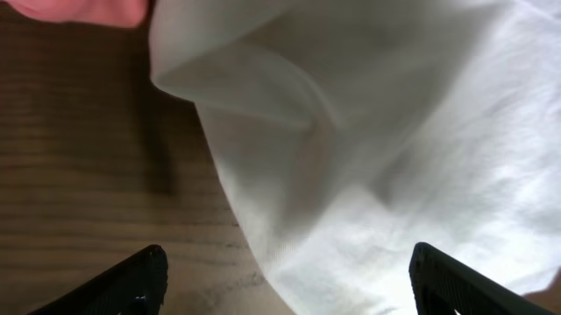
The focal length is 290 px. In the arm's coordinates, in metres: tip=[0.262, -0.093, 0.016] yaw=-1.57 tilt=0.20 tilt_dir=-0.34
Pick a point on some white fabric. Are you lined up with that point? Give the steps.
White fabric: at (379, 101)
Spot straight below the gripper: (276, 220)
Offset right in the picture ~ 0.040 m
Offset up in the picture ~ 0.050 m
Picture right, in the arm's axes = (cos(yaw), sin(yaw)) = (cos(-1.57), sin(-1.57)) = (0.001, -1.000)
Picture up, in the arm's axes = (-sin(yaw), cos(yaw)) = (1.000, 0.001)
Move = offset right * picture right + offset up * picture up = 0.040 * (0.001, -1.000) + 0.050 * (1.000, 0.001) = (0.050, -0.040) m
New position = tip + move = (0.262, -0.093) + (0.050, -0.040) = (0.312, -0.133) m
Length of the move = sqrt(0.050**2 + (-0.040)**2) = 0.064 m
Lined up (within 0.02 m)? 0.064 >= 0.02, so no
